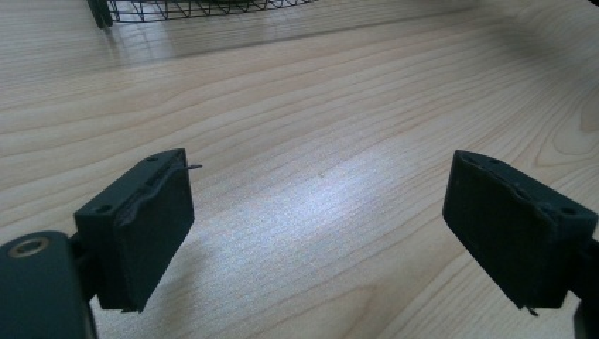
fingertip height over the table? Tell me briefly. To bring its tips level with the table, the hand must descend 3 cm.
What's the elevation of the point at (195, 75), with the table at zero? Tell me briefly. Relative to the table, the height of the point at (195, 75) is 0 cm.
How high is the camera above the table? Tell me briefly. The camera is 12 cm above the table.
